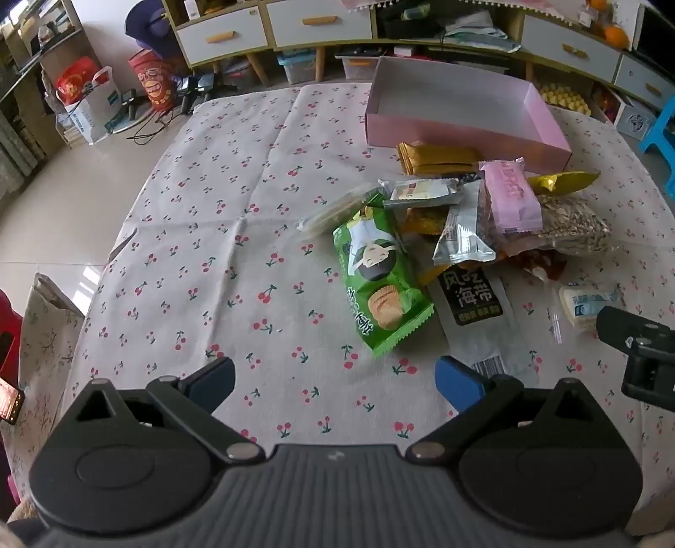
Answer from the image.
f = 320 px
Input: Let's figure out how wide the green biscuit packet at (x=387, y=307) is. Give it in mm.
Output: Something like 46 mm.
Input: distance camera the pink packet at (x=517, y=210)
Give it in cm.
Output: About 20.1 cm from the camera.
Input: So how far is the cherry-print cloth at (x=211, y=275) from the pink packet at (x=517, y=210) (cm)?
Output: Just about 26.6 cm.
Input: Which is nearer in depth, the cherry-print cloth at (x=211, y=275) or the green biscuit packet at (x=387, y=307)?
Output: The green biscuit packet, it seems.
